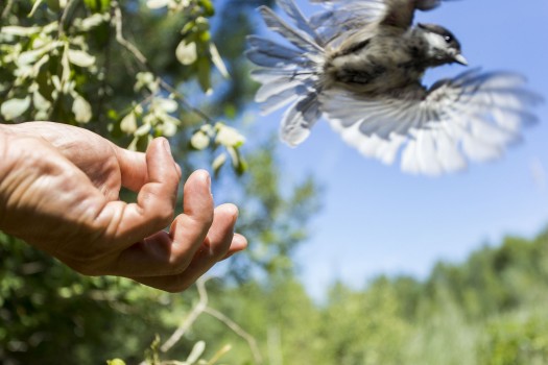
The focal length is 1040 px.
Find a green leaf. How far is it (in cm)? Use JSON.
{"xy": [205, 74], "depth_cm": 72.6}
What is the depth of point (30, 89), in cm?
69.3
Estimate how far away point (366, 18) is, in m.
0.69
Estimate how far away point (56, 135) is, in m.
0.56
